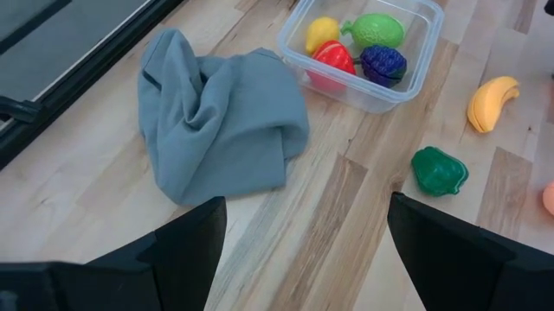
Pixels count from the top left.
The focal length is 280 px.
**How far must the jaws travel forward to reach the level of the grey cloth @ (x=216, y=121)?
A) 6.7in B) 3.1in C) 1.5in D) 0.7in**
A)

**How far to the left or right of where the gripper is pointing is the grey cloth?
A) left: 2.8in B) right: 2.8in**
A)

